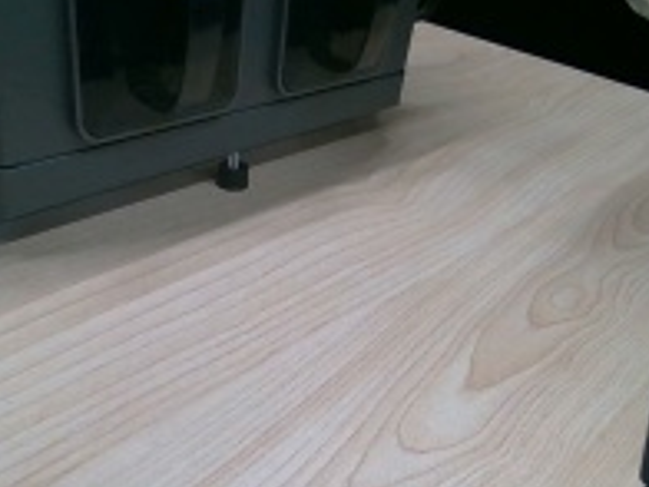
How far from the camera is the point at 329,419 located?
233 millimetres

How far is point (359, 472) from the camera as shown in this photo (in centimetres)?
21.6

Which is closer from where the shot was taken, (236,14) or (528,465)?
(528,465)

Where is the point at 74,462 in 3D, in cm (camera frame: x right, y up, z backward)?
(-7.2, -6.3, -19.7)

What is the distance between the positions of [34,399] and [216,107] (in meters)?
0.17

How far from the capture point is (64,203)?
29.2 cm

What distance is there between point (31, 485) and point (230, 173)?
20.5cm

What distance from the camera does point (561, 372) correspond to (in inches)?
10.97

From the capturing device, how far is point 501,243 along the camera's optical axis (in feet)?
1.19

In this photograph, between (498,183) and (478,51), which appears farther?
(478,51)

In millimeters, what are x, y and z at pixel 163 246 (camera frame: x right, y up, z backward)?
(-70, -1, -308)

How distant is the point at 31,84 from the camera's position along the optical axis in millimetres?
259

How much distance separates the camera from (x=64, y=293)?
267 mm

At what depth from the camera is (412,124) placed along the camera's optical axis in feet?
1.62

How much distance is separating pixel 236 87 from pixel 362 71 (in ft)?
0.31

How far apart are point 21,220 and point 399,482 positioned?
0.652 feet

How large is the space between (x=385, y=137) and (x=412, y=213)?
0.333 feet

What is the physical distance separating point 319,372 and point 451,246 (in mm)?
124

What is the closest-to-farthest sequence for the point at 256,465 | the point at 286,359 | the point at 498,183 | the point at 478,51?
1. the point at 256,465
2. the point at 286,359
3. the point at 498,183
4. the point at 478,51

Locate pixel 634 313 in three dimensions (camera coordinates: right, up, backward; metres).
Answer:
(0.131, -0.031, -0.327)

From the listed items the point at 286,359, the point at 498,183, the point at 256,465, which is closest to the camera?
the point at 256,465

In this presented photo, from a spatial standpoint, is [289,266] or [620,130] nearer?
[289,266]

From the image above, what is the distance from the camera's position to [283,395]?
0.783ft
